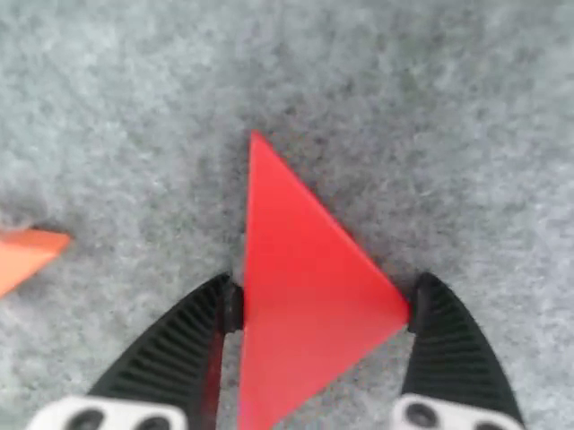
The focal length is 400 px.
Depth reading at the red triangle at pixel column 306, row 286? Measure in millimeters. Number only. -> 110
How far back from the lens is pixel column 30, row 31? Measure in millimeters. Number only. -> 94
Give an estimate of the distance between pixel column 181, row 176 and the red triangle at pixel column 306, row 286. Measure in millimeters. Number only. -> 44
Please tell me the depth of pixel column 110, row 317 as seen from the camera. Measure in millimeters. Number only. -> 122
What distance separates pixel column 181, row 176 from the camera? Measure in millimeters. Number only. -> 106
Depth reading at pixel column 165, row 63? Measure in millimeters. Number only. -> 96
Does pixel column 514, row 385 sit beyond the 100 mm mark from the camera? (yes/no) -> Yes.
